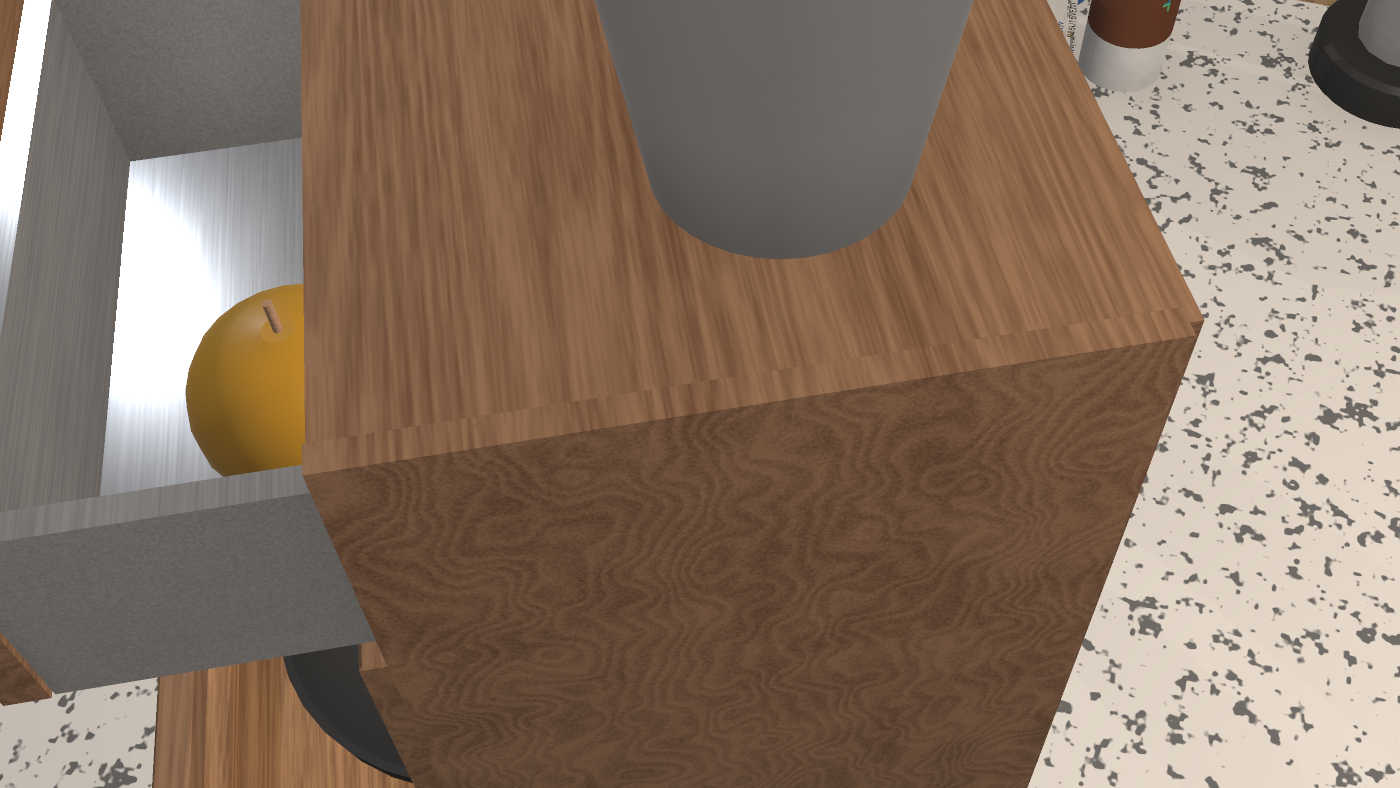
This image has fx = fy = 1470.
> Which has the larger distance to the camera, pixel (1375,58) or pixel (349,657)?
pixel (1375,58)
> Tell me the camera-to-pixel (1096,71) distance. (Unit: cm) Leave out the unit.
106.9
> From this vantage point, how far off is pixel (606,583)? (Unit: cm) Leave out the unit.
35.1
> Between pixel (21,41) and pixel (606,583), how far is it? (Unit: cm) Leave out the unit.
23.8
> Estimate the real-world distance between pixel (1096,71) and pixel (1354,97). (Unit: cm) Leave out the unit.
17.8
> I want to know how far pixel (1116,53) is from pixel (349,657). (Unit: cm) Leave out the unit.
73.0
